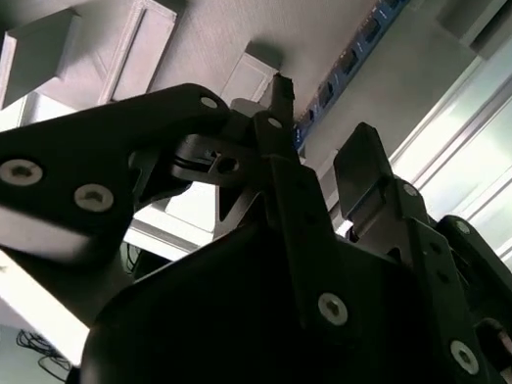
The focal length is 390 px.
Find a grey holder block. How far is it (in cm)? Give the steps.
Location: (158, 9)
Edges: (119, 42), (161, 60)
Size in the image = sqrt((161 - 119)**2 + (60 - 42)**2) = 46 px
Actual size ~ 1.8 cm
Distance from the camera = focal length * actual size / size in the image = 390 * 1.8 / 46 = 15.3 cm
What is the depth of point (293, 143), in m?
0.113
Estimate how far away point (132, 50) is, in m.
0.164
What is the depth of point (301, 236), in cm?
7.6
